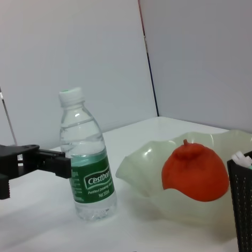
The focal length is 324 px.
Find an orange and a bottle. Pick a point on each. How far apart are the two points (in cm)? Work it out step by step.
Orange: at (196, 171), depth ≈ 42.2 cm
Bottle: at (89, 171), depth ≈ 42.1 cm
Offset in the image plane ≈ 13.9 cm
Depth offset = 42.2 - 42.1 = 0.1 cm
Total distance = sqrt(offset in the image plane^2 + depth offset^2) = sqrt(13.9^2 + 0.1^2) = 13.9 cm
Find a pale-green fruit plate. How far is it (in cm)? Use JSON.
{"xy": [145, 167], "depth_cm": 49.8}
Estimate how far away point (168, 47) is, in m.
0.807
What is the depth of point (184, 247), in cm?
34.9
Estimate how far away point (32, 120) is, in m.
0.831
